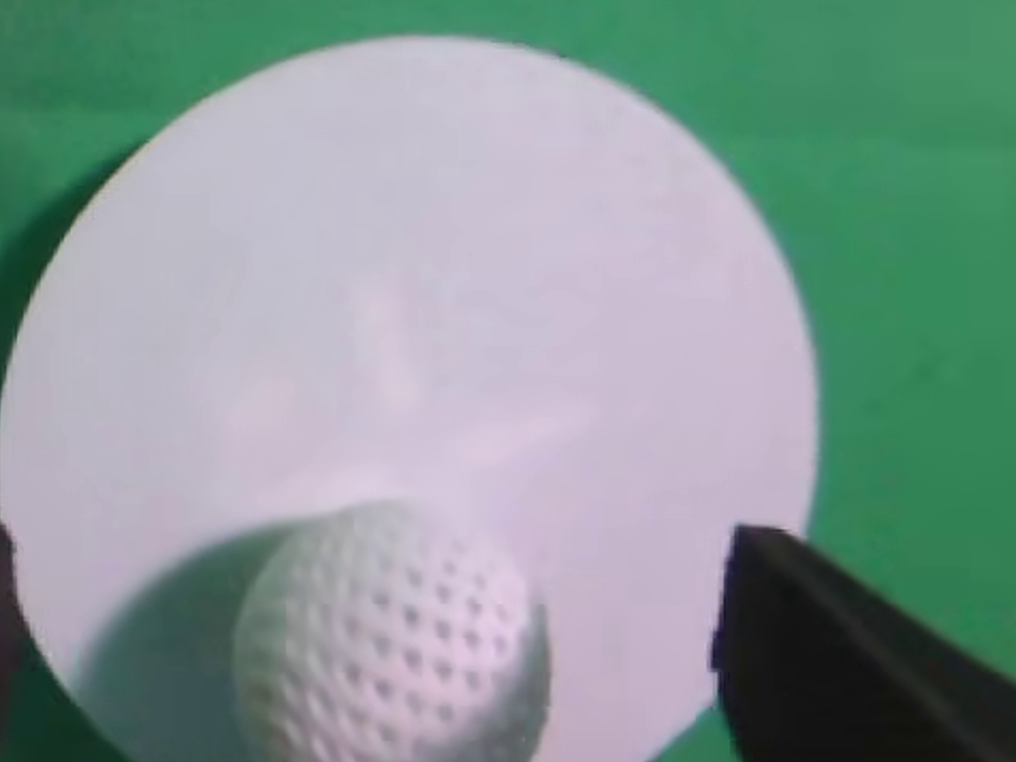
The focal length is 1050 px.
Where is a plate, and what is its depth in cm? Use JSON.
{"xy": [408, 280], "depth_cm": 15.4}
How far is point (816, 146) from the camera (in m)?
0.155
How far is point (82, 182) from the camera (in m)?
0.166
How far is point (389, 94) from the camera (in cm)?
15.0
